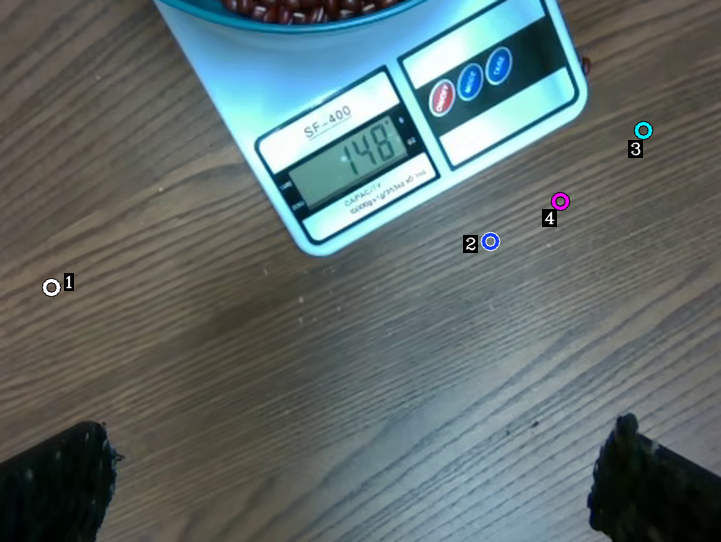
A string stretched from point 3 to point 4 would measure 5cm.
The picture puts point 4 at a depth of 26cm.
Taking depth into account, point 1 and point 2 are 22cm apart.
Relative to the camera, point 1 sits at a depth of 26cm.
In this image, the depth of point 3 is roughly 25cm.
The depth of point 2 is 26cm.
